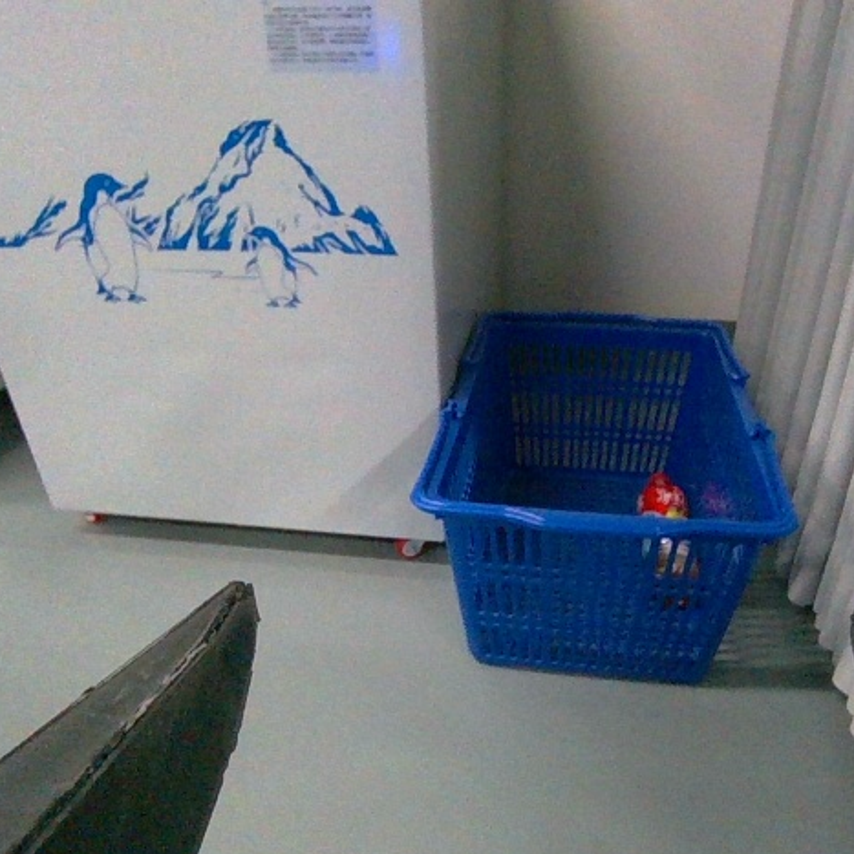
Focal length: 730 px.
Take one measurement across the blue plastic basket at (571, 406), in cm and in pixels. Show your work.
True size ≈ 33.0 cm
Opposite edges: (418, 483), (792, 508)
Size in the image = √((792 − 418)² + (508 − 483)²) = 375 px
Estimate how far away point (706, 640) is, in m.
0.734
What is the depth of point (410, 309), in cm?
73.2
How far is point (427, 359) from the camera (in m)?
0.760
